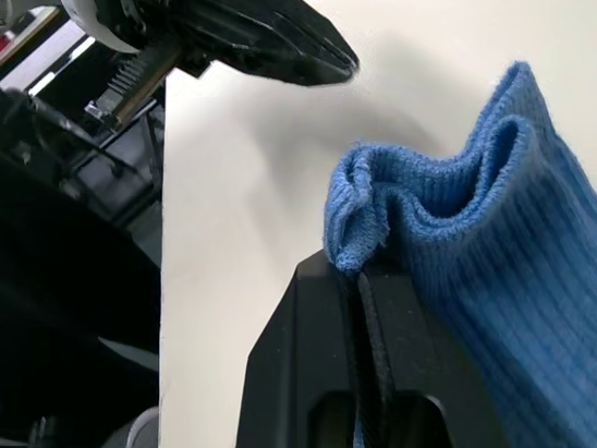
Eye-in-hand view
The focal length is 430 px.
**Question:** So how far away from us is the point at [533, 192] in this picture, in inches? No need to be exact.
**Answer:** 3 inches

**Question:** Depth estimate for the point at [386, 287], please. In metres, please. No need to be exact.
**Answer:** 0.07 metres

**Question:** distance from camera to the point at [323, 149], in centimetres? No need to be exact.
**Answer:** 23 centimetres

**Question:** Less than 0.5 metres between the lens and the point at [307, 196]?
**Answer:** Yes

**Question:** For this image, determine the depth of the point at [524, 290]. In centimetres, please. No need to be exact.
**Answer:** 9 centimetres

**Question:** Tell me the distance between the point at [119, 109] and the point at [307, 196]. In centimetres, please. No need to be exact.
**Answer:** 9 centimetres

